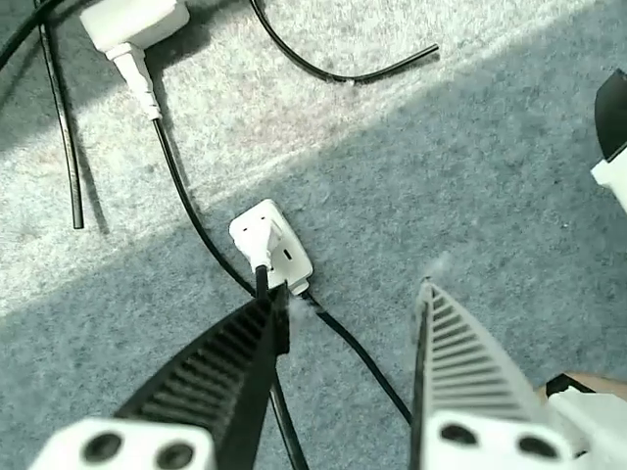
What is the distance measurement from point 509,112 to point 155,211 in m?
0.219

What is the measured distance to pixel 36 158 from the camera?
26.0 cm

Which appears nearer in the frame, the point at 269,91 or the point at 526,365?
the point at 269,91

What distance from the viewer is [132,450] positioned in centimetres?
7.0

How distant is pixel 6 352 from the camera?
27.1 centimetres

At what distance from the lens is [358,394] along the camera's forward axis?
28.3cm

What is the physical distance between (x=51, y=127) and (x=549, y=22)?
0.970 ft

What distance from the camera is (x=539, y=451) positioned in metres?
0.071

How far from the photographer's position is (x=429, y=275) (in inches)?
10.84

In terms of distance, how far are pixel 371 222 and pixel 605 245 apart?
0.483ft

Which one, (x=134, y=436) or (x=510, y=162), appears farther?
(x=510, y=162)

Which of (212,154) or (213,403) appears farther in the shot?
(212,154)

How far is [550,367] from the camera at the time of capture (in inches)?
11.22

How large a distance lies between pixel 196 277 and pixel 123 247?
0.153 feet

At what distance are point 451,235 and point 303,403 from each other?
0.462ft

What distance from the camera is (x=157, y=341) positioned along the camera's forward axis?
0.899ft

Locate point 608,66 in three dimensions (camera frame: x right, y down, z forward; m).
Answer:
(0.175, -0.101, 0.262)

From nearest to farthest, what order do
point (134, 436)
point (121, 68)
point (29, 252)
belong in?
1. point (134, 436)
2. point (121, 68)
3. point (29, 252)

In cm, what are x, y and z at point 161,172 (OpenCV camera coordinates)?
(-9.0, -3.7, 26.2)

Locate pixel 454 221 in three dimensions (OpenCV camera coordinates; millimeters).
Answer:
(86, -9, 272)

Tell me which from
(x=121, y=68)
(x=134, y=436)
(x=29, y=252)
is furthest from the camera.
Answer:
(x=29, y=252)

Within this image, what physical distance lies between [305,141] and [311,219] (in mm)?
47

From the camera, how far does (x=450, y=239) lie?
0.895 feet
